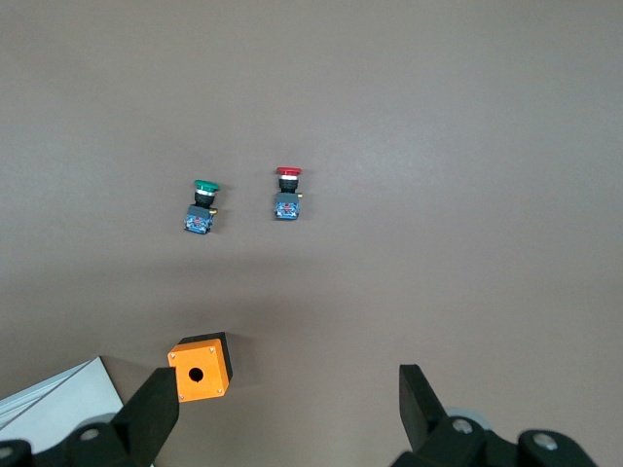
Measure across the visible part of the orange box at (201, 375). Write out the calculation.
Physical size ≈ 9.4 cm
Endpoints: (195, 337), (206, 398)
Apparent size = sqrt((206 - 195)^2 + (398 - 337)^2) = 62 px
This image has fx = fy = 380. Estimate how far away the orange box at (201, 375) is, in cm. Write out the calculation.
Depth = focal length * physical size / apparent size = 380 * 9.4 / 62 = 57.6 cm
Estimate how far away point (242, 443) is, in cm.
63.6
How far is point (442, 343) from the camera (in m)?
0.617
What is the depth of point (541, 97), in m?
0.575
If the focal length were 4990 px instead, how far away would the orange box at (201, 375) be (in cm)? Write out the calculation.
Depth = focal length * physical size / apparent size = 4990 * 9.4 / 62 = 756.5 cm
